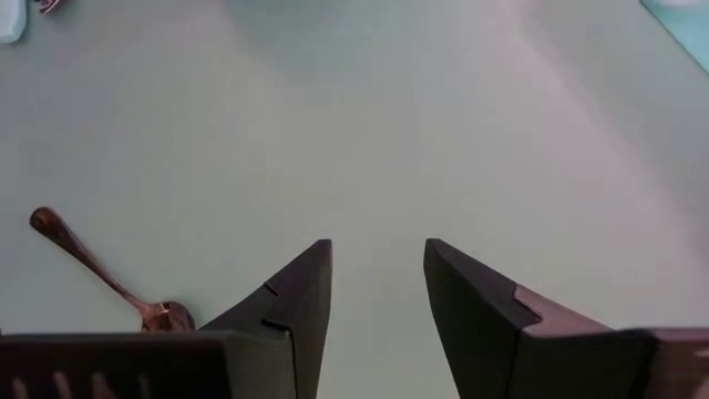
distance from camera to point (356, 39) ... 29.3 centimetres
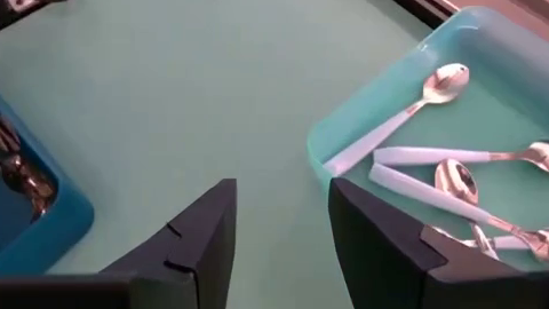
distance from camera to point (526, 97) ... 31.3 centimetres
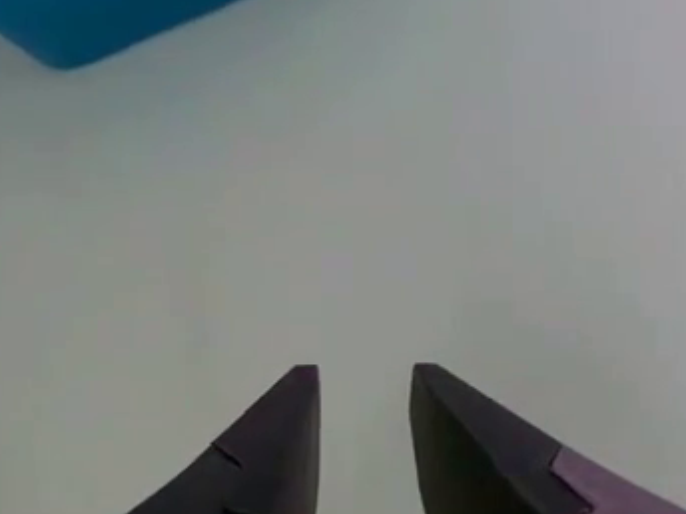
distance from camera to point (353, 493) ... 19.9 centimetres
